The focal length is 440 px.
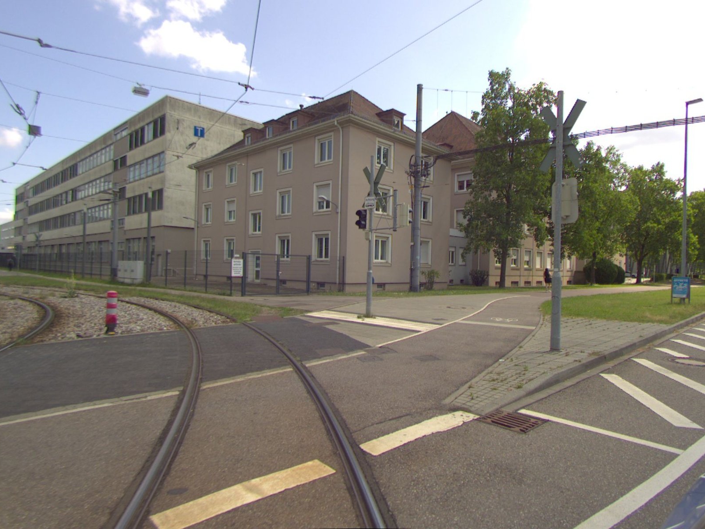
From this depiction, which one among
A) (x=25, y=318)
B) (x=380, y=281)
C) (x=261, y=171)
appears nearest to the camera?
(x=25, y=318)

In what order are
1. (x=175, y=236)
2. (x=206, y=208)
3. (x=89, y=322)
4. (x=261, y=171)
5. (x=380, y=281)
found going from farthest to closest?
(x=175, y=236)
(x=206, y=208)
(x=261, y=171)
(x=380, y=281)
(x=89, y=322)

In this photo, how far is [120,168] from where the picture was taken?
54.7 meters

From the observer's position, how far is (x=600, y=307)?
15.8 meters

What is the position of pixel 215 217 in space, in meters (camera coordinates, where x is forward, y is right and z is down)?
(37.22, -11.54, -3.81)

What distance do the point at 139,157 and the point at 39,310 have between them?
4225 cm

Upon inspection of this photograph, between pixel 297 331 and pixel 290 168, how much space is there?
73.1ft

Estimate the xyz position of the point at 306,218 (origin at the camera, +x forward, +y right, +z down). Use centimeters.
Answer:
(2858, -296, -288)

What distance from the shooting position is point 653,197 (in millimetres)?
59729

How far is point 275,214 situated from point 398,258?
922cm

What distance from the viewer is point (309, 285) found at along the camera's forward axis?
23989mm

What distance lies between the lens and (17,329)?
947cm

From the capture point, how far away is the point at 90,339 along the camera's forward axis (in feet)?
26.8

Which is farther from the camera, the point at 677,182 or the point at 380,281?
the point at 677,182

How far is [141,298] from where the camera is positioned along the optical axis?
17.8 m

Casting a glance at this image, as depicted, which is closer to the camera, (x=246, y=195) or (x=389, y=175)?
(x=389, y=175)

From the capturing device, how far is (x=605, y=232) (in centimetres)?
4398

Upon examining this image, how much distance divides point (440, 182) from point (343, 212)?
10.0 metres

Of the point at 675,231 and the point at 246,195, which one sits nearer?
the point at 246,195

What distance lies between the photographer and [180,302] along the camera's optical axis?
53.4 ft

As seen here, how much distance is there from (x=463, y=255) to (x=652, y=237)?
38.5m

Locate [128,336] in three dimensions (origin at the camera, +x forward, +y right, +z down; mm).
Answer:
(8552, -4301, 1326)

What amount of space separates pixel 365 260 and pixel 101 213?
48.1m
